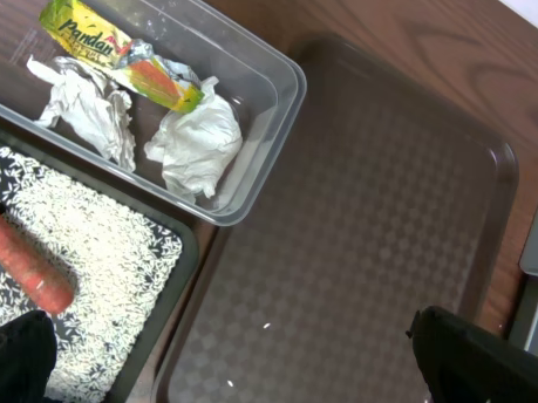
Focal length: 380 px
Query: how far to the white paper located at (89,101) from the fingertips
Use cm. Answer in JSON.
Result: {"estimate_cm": 25.3}
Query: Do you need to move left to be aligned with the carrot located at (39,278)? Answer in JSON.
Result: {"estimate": true}
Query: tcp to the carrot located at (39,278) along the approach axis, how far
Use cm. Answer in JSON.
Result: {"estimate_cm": 16.3}
